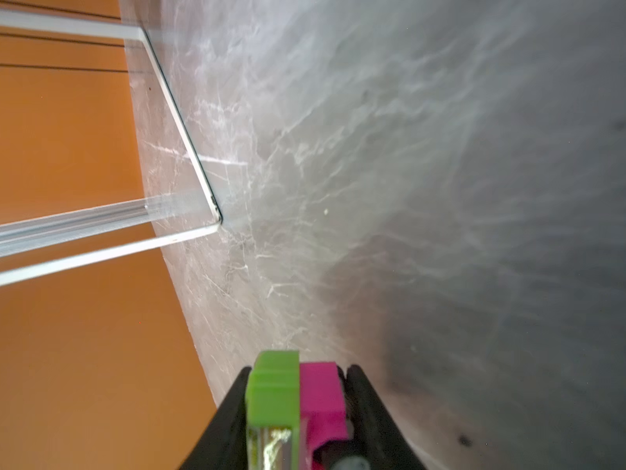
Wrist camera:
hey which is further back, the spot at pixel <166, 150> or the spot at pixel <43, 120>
That would be the spot at pixel <43, 120>.
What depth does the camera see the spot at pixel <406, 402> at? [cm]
9.3 centimeters from the camera.
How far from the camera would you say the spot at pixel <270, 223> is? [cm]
13.8 centimeters.
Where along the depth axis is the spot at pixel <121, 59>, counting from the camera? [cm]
38.4 centimeters or so.
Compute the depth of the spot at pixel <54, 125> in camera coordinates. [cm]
I'd say 40.7 centimeters.
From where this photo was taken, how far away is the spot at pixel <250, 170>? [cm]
I'd say 14.1 centimeters.
